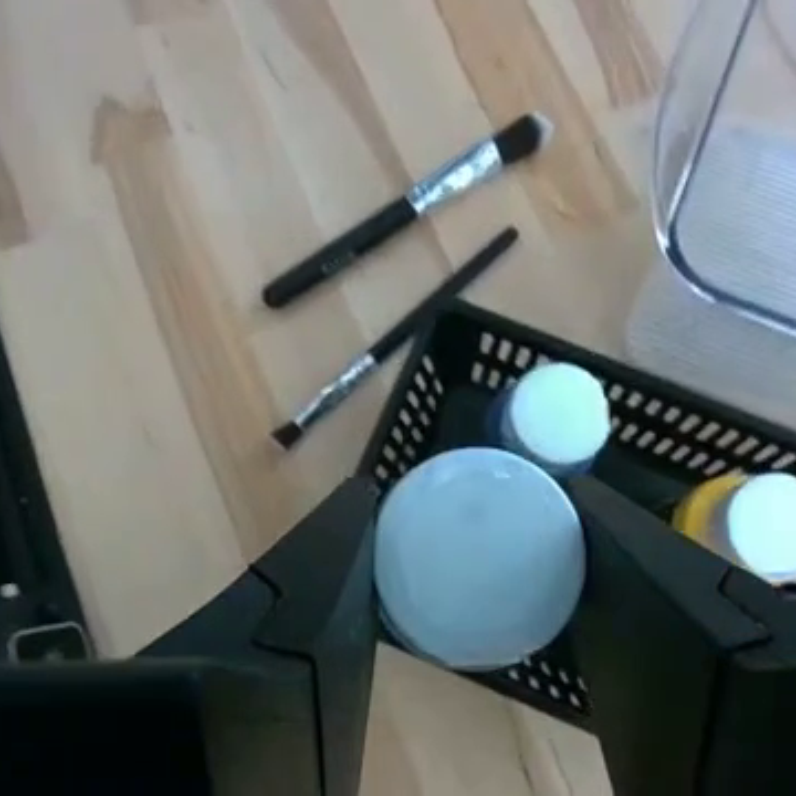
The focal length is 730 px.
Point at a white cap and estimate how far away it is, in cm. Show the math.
Pixel: (478, 540)
Edge pixels: (480, 449), (480, 668)
Size in pixels = 668 - 449 = 219 px
Actual size ≈ 2.7 cm
Depth = focal length × actual size / size in pixels = 730 × 2.7 / 219 = 9.0 cm
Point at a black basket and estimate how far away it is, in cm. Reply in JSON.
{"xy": [686, 441], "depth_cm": 26.2}
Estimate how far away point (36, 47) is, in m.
0.34
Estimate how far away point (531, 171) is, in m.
0.32
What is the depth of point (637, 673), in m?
0.07
